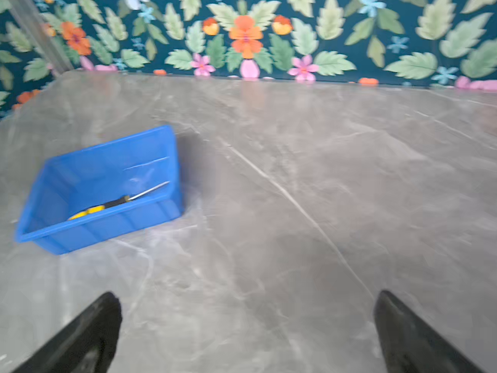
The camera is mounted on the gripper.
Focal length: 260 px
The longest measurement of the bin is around 8.3 in.
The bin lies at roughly 13.1 in from the camera.
